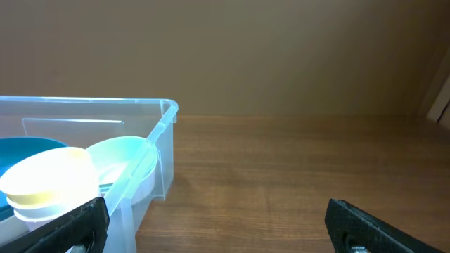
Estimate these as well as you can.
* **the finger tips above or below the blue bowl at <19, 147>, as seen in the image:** Below.
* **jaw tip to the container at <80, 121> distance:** 38.6 cm.
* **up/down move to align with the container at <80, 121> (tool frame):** 8.5 cm down.
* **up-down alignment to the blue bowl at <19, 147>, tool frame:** 12.1 cm down.
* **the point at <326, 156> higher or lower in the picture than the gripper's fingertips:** Higher.
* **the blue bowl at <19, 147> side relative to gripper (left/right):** Left.
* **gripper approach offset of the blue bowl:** 25.7 cm.
